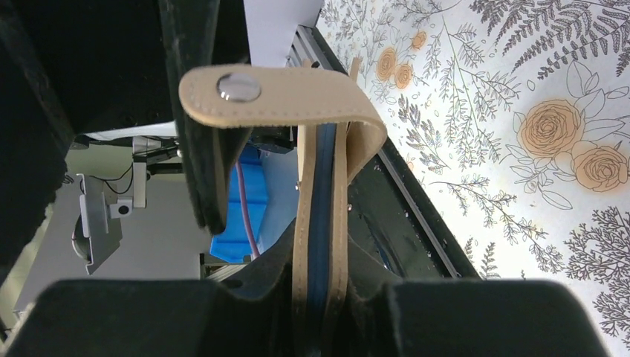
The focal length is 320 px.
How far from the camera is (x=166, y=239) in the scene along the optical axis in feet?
7.706

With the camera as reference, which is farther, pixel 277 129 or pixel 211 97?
pixel 277 129

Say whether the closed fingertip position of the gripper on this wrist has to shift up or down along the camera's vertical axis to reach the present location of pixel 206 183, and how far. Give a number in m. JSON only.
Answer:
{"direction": "up", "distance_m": 0.018}

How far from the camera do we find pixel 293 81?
0.259 ft

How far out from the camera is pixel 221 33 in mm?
121

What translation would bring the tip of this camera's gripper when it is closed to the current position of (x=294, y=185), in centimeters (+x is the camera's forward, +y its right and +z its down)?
(49.1, -4.6, -1.1)

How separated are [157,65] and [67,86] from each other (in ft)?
0.109

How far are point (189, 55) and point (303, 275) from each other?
62mm

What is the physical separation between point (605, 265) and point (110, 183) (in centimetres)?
91.4

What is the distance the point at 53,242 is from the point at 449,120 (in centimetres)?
259.1

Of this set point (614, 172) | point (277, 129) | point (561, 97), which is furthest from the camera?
point (277, 129)

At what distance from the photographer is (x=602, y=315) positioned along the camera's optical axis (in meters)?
0.186

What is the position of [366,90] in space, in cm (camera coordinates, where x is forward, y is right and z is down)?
(42.7, 6.4, -12.2)

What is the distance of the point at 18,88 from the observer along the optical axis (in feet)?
0.332

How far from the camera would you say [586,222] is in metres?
0.195

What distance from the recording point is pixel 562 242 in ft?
0.677

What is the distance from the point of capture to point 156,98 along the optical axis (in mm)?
130

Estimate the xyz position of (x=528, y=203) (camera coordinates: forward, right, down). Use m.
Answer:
(0.227, 0.150, 0.015)

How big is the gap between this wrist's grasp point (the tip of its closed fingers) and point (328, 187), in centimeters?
6.1

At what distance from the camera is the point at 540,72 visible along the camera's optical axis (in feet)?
0.737

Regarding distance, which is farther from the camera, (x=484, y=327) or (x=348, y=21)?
(x=348, y=21)

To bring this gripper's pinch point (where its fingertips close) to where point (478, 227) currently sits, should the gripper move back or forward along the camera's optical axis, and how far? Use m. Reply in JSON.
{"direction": "forward", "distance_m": 0.114}

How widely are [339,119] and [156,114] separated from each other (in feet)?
0.303

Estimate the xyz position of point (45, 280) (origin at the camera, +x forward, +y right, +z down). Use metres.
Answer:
(1.896, -1.626, 0.588)

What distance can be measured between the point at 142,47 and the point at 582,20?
25.5 cm

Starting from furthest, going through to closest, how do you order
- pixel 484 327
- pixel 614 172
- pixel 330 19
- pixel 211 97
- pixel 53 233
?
pixel 53 233, pixel 330 19, pixel 614 172, pixel 211 97, pixel 484 327
